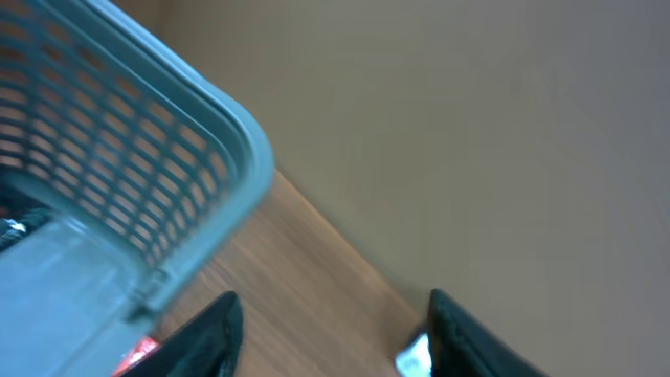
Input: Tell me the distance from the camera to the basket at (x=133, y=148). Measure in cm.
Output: About 33.3 cm.
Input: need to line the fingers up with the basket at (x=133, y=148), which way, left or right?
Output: Left.
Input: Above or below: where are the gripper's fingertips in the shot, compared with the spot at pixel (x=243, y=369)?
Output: Above.
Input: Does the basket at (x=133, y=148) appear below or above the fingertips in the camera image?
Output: Above.
